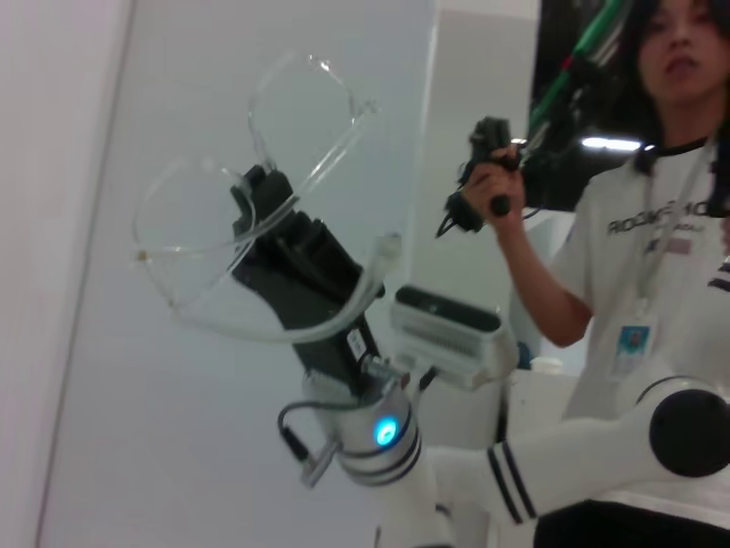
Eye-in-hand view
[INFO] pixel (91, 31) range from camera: 78.5 cm
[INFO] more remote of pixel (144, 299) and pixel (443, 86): Pixel (443, 86)
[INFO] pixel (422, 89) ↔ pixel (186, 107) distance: 29.7 cm
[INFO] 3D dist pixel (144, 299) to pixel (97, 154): 18.3 cm
